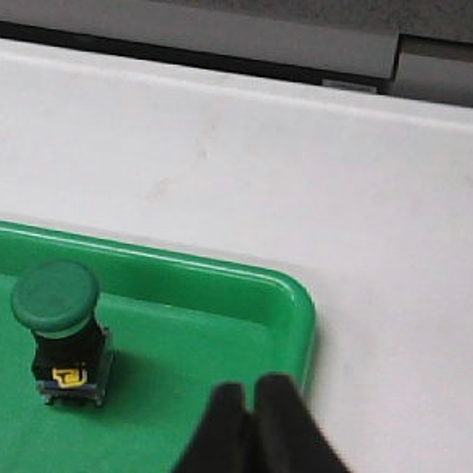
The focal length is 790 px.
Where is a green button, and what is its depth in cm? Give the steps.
Pixel: (54, 297)
Edge pixels: (12, 297), (97, 297)
Span in the image = 97 - 12 = 85 px
Real span ≈ 3.7 cm
Depth = focal length · real span / span in the image = 790 · 3.7 / 85 = 34.4 cm
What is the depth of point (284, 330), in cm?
41.9
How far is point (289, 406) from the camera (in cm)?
10.2
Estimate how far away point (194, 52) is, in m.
0.582
